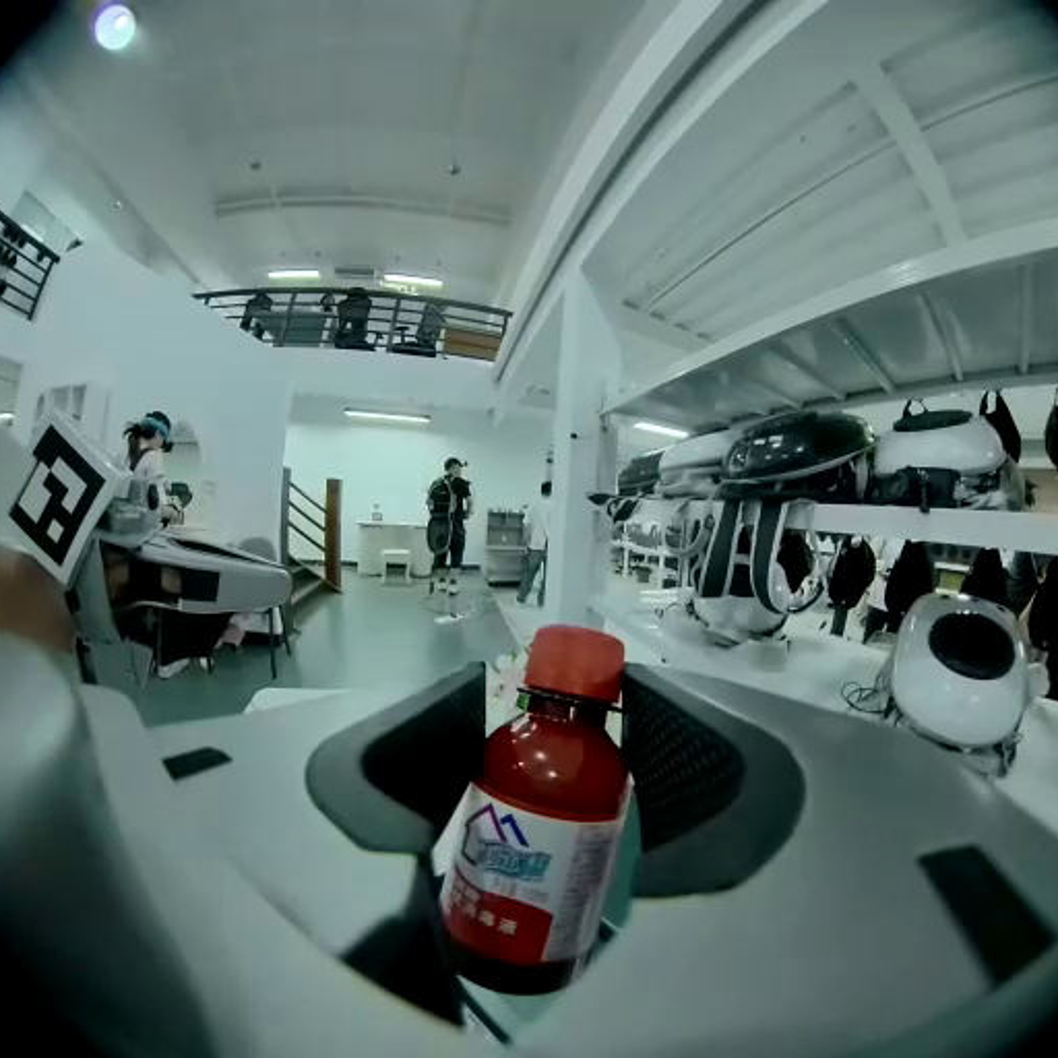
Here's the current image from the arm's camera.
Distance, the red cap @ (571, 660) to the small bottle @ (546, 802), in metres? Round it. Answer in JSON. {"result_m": 0.04}
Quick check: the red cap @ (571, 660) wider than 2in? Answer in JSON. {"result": false}
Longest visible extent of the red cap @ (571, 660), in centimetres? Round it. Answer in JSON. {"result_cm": 3}
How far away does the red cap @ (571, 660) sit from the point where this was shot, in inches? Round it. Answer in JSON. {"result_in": 3}
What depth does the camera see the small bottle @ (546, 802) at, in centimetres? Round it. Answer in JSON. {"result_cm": 7}
